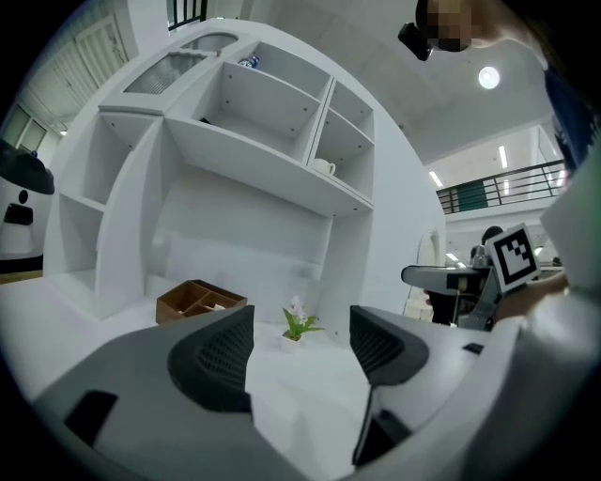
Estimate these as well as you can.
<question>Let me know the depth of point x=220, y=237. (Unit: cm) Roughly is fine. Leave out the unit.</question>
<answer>50</answer>
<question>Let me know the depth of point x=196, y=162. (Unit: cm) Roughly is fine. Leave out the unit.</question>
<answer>41</answer>
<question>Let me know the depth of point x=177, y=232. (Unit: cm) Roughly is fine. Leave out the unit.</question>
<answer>44</answer>
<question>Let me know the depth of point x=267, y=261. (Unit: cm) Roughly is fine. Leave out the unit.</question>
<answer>57</answer>
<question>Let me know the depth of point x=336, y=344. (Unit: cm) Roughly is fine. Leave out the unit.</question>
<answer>43</answer>
